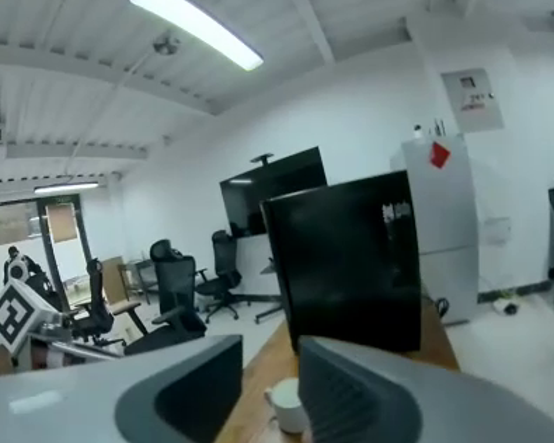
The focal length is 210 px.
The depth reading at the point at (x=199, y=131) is 2.99 m.
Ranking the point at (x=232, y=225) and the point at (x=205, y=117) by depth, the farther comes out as the point at (x=205, y=117).
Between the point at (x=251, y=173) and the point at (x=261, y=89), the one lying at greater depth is the point at (x=261, y=89).
